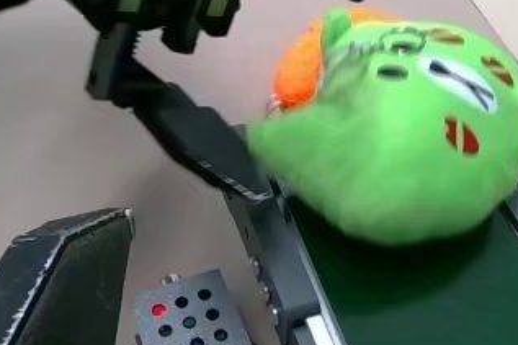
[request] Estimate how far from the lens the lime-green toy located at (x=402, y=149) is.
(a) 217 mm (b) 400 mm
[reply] a
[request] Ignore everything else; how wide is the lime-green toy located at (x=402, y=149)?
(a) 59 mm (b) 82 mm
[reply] b
